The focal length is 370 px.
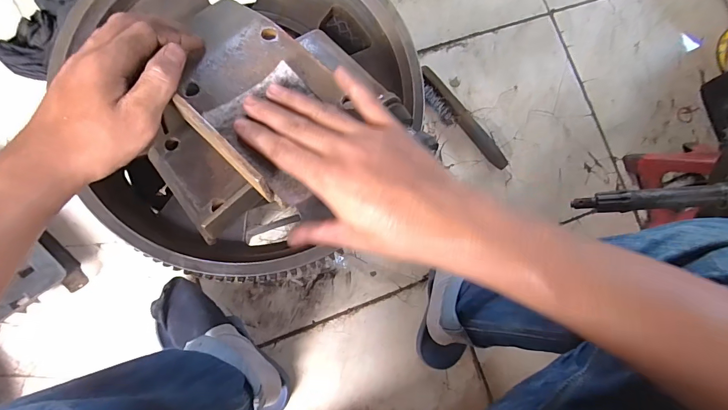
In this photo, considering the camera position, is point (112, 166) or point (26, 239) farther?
point (112, 166)

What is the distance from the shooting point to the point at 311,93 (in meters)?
0.280

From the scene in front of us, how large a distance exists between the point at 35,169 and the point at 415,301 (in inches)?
22.25

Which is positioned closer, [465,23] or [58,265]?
[58,265]

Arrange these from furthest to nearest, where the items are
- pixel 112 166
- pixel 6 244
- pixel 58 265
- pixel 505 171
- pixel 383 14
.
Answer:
pixel 505 171 > pixel 58 265 > pixel 383 14 > pixel 112 166 > pixel 6 244

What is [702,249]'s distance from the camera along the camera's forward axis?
10.19 inches

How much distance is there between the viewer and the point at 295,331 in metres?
0.632

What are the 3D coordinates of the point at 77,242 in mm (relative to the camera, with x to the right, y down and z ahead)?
(-471, 62, 609)

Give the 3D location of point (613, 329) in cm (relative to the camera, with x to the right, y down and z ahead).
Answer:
(13.7, 6.9, 20.4)

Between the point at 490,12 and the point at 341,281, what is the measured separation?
0.588 metres

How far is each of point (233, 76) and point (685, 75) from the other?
891 mm

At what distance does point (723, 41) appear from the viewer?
0.748 meters

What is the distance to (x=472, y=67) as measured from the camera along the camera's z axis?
71.4cm

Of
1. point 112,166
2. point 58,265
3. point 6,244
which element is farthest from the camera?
point 58,265

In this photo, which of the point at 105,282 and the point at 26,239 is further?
the point at 105,282

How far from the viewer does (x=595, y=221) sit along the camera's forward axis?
0.682m

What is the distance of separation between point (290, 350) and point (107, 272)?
12.77 inches

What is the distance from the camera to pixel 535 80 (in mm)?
717

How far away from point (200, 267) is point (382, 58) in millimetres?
251

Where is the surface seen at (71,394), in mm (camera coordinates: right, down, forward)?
(-241, 156, 305)

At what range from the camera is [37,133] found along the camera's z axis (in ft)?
0.727

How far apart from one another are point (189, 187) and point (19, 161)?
0.346ft

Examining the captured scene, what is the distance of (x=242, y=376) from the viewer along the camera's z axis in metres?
0.474
